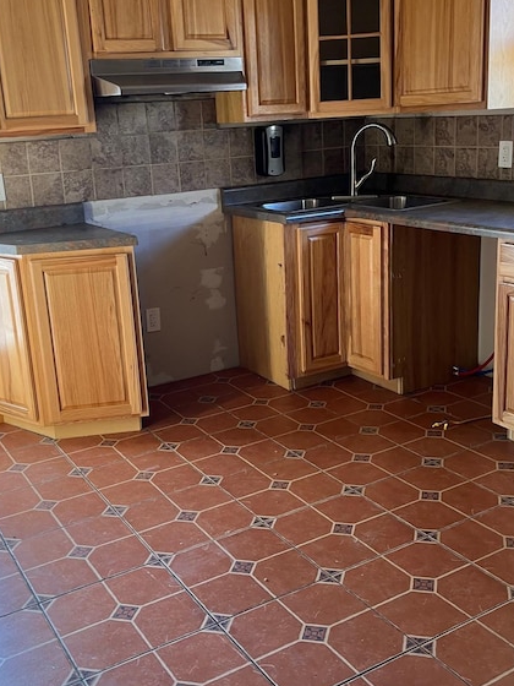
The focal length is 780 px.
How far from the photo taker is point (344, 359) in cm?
396

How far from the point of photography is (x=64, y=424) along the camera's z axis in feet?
11.4

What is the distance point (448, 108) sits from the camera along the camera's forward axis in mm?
3450

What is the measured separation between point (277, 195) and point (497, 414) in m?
1.75

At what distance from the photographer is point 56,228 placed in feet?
11.9

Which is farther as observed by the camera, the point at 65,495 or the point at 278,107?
the point at 278,107

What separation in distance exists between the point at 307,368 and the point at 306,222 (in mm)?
732

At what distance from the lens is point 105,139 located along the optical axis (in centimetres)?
371

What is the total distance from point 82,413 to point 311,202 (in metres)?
1.63

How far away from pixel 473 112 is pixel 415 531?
6.12 ft

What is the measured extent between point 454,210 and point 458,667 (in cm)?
206

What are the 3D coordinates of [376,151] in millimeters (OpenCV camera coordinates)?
(677, -1087, 4377)

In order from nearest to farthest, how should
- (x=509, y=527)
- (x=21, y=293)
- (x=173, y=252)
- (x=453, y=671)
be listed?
(x=453, y=671) → (x=509, y=527) → (x=21, y=293) → (x=173, y=252)

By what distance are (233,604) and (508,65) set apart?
8.05 ft

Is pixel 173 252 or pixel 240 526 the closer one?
pixel 240 526

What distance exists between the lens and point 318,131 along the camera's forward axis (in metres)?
4.28

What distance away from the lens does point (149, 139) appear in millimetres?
3819

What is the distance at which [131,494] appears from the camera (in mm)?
2979

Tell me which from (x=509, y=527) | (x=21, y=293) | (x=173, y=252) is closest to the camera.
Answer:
(x=509, y=527)

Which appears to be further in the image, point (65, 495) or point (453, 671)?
point (65, 495)

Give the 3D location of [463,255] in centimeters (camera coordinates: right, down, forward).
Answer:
(100, -43, 377)

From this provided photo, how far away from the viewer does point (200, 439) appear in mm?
3437

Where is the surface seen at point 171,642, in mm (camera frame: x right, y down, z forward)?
(-232, 816, 2150)
